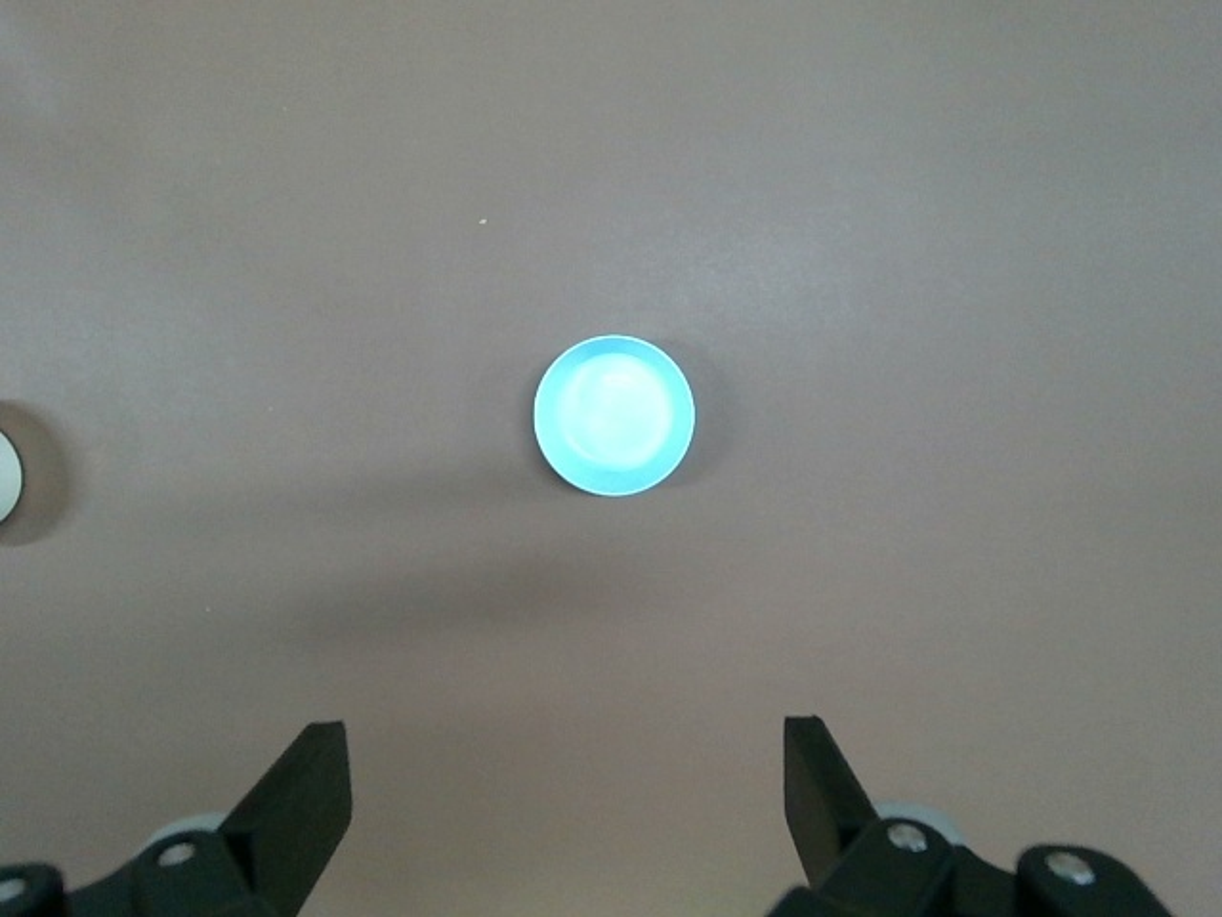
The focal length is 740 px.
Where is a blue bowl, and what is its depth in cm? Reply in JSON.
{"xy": [615, 413], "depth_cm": 59.1}
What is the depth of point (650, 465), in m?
0.59
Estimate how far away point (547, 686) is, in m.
0.63
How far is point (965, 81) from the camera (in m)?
0.55
